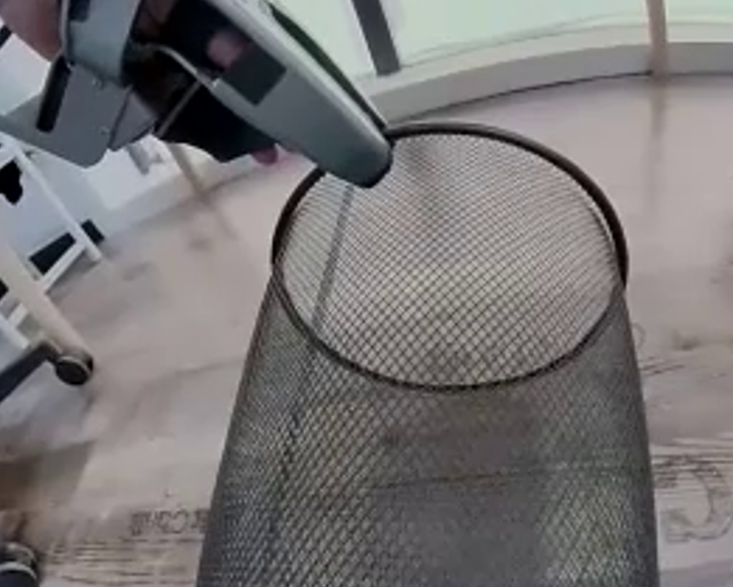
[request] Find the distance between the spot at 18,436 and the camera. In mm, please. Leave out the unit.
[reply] 652
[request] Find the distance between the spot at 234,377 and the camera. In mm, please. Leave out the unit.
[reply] 514
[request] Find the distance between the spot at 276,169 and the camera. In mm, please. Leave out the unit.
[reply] 1153
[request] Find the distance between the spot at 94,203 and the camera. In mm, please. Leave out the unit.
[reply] 1337
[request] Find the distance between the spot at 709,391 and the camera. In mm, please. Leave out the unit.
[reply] 283
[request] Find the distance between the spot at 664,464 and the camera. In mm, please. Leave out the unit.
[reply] 252
